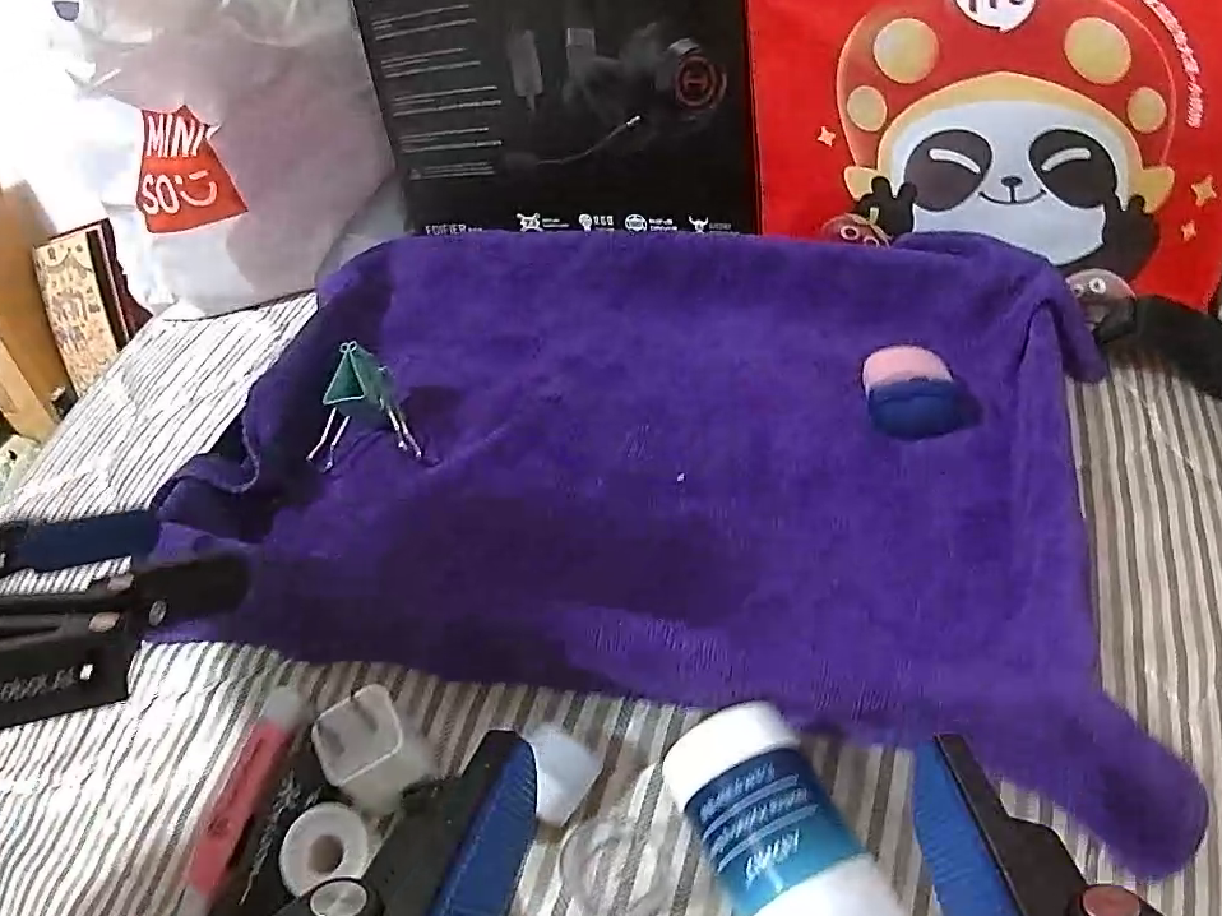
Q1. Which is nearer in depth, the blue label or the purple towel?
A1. the blue label

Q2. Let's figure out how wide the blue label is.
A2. 3 cm

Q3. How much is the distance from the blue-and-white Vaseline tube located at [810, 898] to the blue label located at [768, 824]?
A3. 2 cm

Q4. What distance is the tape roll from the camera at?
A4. 18 cm

